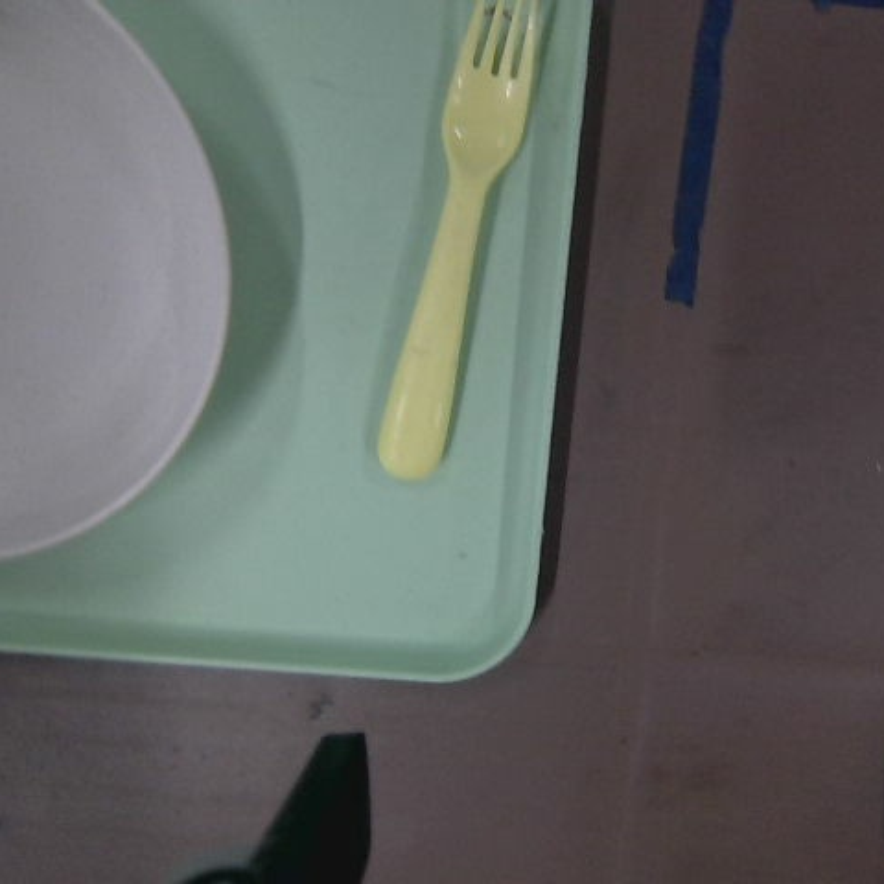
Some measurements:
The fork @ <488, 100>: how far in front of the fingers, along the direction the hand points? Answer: Around 13.0 cm.
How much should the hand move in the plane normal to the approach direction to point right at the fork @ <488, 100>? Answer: Left by 3.5 cm and up by 15.3 cm.
